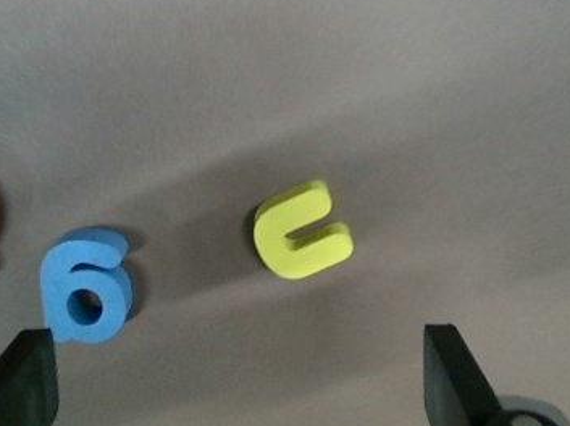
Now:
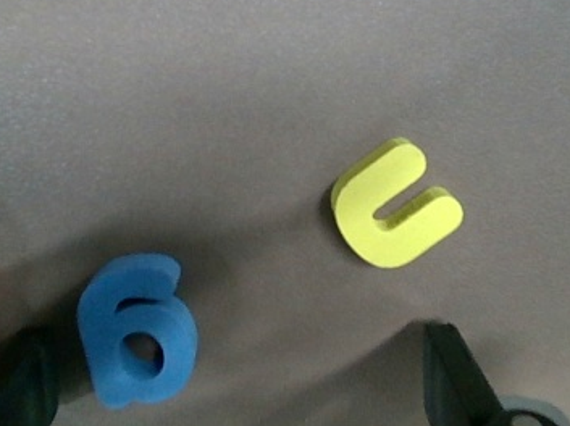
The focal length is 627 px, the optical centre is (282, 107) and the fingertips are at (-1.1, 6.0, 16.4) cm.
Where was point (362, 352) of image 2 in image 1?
[256, 336]
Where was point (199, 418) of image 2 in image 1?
[123, 358]
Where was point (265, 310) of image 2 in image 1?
[187, 289]
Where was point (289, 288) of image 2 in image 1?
[209, 275]
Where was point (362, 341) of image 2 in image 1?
[257, 327]
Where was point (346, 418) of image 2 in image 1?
[235, 381]
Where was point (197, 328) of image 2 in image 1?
[132, 292]
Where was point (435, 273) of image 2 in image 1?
[322, 290]
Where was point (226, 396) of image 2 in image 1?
[147, 345]
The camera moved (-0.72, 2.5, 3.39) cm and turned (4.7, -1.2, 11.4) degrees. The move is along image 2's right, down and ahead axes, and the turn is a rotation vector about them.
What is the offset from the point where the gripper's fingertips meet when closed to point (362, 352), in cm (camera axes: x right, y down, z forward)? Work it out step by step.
Match in image 1: (256, 336)
Lens distortion: small
Without the rotation = (256, 336) rotated by (-4.7, 1.2, -11.4) degrees = (321, 395)
Shift in y = 395 − 352 = 43 px
Pixels from centre = 395 − 107 = 288 px
Depth = (focal length × move down − pixels from centre × move ahead) / shift = (627 × 2.5 − 288 × 3.39) / 43 = (1567.5 − 976.32) / 43 = 591.18 / 43 = 13.7 cm
Right of the camera = (x − centre x) × depth / focal length = (362 − 282) × 13.7 / 627 = 1.7 cm
Down from the camera = (y − centre y) × depth / focal length = (352 − 107) × 13.7 / 627 = 5.4 cm
Offset = (right, down, depth) − fingertips = (1.7, 5.4, 13.7) − (-1.1, 6.0, 16.4) = (2.8, -0.6, -2.7) cm
Between the fingers? maybe
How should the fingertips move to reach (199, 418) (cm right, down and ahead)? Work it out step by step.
Match in image 1: (123, 358)
Lens distortion: small
Without the rotation = (123, 358) rotated by (-4.7, 1.2, -11.4) degrees = (191, 445)
Shift in y = 445 − 418 = 27 px
Pixels from centre = 445 − 107 = 338 px
Depth = (focal length × move down − pixels from centre × move ahead) / shift = (627 × 2.5 − 338 × 3.39) / 27 = (1567.5 − 1145.82) / 27 = 421.68 / 27 = 15.6 cm
Right of the camera = (x − centre x) × depth / focal length = (199 − 282) × 15.6 / 627 = -2.1 cm
Down from the camera = (y − centre y) × depth / focal length = (418 − 107) × 15.6 / 627 = 7.7 cm
Offset = (right, down, depth) − fingertips = (-2.1, 7.7, 15.6) − (-1.1, 6.0, 16.4) = (-1.0, 1.7, -0.8) cm
Between the fingers? maybe
